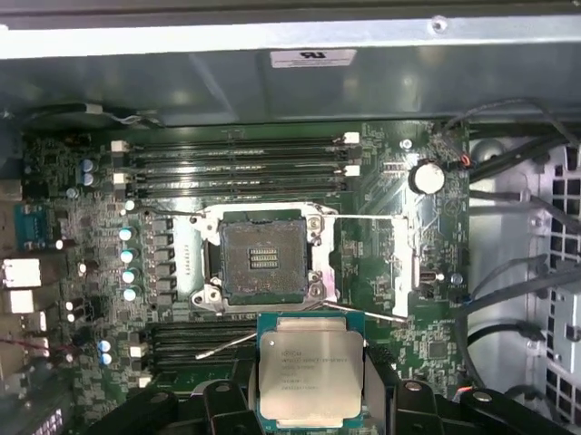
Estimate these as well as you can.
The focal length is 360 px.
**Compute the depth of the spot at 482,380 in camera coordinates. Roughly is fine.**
~28 cm

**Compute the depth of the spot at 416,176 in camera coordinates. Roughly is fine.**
~24 cm

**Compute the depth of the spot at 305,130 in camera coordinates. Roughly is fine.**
~24 cm

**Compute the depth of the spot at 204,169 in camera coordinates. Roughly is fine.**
~24 cm

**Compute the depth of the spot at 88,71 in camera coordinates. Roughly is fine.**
~14 cm

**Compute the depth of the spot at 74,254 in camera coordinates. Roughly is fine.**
~25 cm

